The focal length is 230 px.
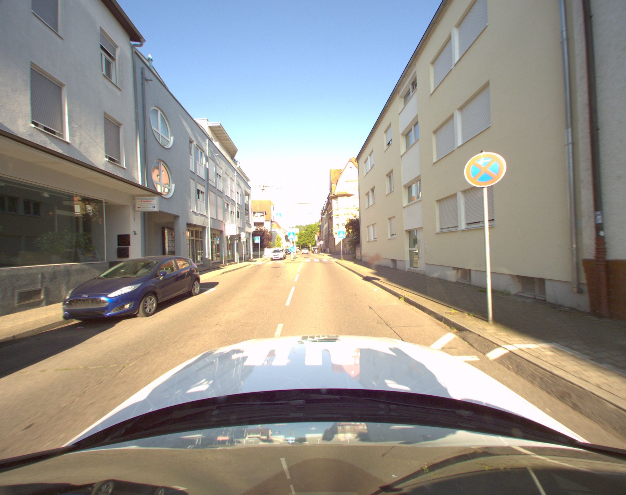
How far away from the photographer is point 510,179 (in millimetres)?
5954

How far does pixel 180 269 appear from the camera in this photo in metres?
7.52

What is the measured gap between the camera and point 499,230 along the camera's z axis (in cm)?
633

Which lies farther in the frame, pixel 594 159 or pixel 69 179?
pixel 69 179

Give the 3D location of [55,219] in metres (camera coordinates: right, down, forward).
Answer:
(-9.74, -0.96, 8.70)

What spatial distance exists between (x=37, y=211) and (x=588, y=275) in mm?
17383

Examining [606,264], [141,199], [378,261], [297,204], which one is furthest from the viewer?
[297,204]

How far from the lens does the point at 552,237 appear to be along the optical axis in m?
4.99

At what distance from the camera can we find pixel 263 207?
224ft

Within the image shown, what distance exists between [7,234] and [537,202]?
12.7m

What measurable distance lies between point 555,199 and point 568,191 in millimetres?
372

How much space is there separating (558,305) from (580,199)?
204 centimetres

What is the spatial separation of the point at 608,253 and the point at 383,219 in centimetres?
1186

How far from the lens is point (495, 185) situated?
6446mm

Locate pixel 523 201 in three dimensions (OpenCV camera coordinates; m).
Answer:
(4.96, -1.05, 5.64)

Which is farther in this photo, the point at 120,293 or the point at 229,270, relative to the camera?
the point at 229,270

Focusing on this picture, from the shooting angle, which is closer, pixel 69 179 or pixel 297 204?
pixel 69 179

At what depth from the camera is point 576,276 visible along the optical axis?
4.56 metres

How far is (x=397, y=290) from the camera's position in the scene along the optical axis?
740cm

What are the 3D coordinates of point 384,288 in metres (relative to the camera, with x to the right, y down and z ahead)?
(2.37, 1.50, 8.31)

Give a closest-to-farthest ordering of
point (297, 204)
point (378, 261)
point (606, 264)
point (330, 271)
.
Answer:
point (606, 264) < point (330, 271) < point (378, 261) < point (297, 204)

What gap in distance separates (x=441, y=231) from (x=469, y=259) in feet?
5.45

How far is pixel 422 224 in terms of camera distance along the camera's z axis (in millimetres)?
10564
